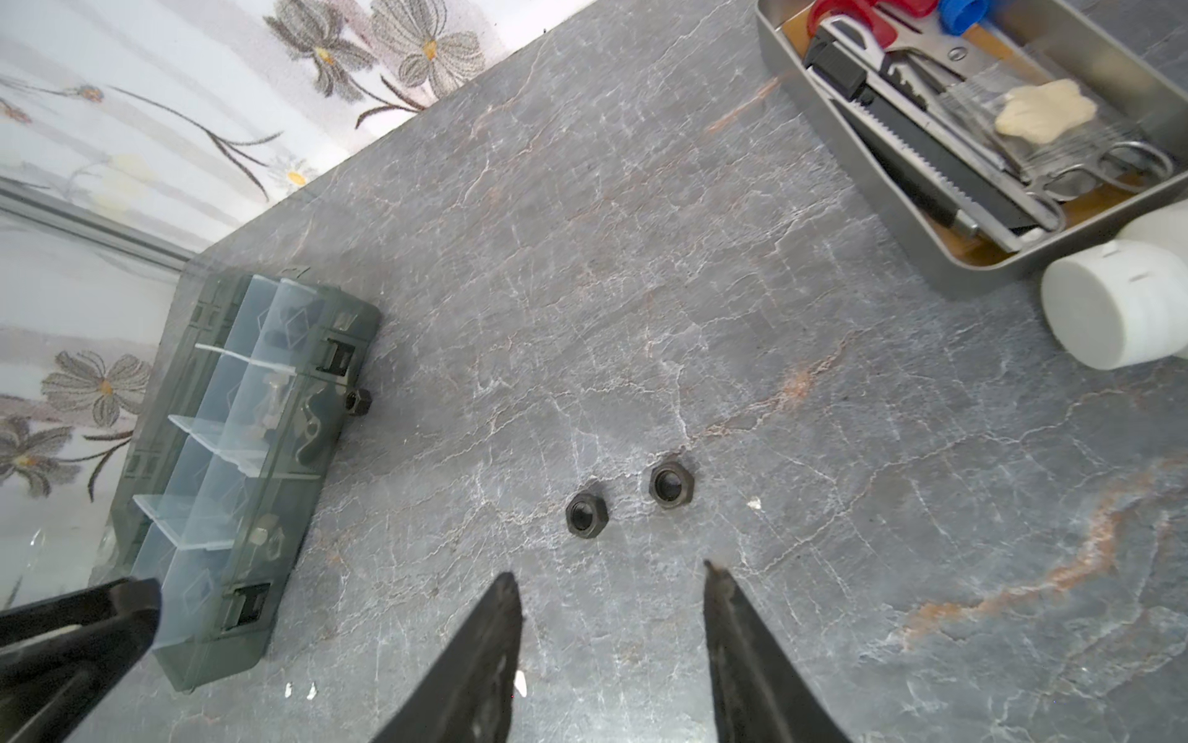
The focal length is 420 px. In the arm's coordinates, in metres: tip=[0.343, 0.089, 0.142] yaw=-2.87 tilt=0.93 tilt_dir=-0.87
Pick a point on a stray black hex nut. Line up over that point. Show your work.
Stray black hex nut: pixel (588, 517)
Where the gripper would land: (735, 554)
Error right in the picture ≈ -0.080 m
Error up in the picture ≈ 0.016 m
Picture right, in the arm's axes = (cos(yaw), sin(yaw)) = (cos(-2.87), sin(-2.87)) = (-0.963, -0.268)
Picture up, in the arm's axes = (-sin(yaw), cos(yaw)) = (0.268, -0.963)
Move = error right × picture right + error up × picture up = -0.080 × (-0.963, -0.268) + 0.016 × (0.268, -0.963) = (0.081, 0.006) m
Target = tip + move = (0.343, 0.089) + (0.081, 0.006) = (0.424, 0.095) m
Distance to move = √(0.081² + 0.006²) = 0.081 m
Already lined up (within 0.02 m)? 0.081 ≥ 0.02, so no
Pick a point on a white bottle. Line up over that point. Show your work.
White bottle: pixel (1099, 280)
Where the gripper would land: (735, 554)
Error right in the picture ≈ 0.135 m
Error up in the picture ≈ 0.083 m
Picture right, in the arm's axes = (cos(yaw), sin(yaw)) = (cos(-2.87), sin(-2.87)) = (-0.963, -0.268)
Picture up, in the arm's axes = (-sin(yaw), cos(yaw)) = (0.268, -0.963)
Move = error right × picture right + error up × picture up = 0.135 × (-0.963, -0.268) + 0.083 × (0.268, -0.963) = (-0.108, -0.116) m
Target = tip + move = (0.343, 0.089) + (-0.108, -0.116) = (0.235, -0.027) m
Distance to move = √((-0.108)² + (-0.116)²) = 0.158 m
Already lined up (within 0.02 m)? 0.158 ≥ 0.02, so no
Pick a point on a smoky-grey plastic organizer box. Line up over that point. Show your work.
Smoky-grey plastic organizer box: pixel (257, 398)
Where the gripper would land: (735, 554)
Error right in the picture ≈ -0.382 m
Error up in the picture ≈ 0.107 m
Picture right, in the arm's axes = (cos(yaw), sin(yaw)) = (cos(-2.87), sin(-2.87)) = (-0.963, -0.268)
Picture up, in the arm's axes = (-sin(yaw), cos(yaw)) = (0.268, -0.963)
Move = error right × picture right + error up × picture up = -0.382 × (-0.963, -0.268) + 0.107 × (0.268, -0.963) = (0.397, -0.001) m
Target = tip + move = (0.343, 0.089) + (0.397, -0.001) = (0.740, 0.088) m
Distance to move = √(0.397² + (-0.001)²) = 0.397 m
Already lined up (within 0.02 m)? 0.397 ≥ 0.02, so no
